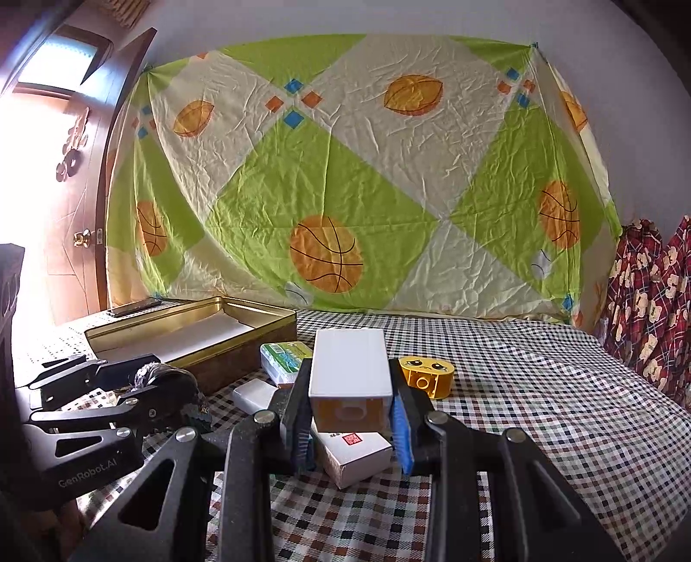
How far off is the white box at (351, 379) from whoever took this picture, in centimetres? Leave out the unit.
9.7

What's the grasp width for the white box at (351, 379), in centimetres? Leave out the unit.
3.0

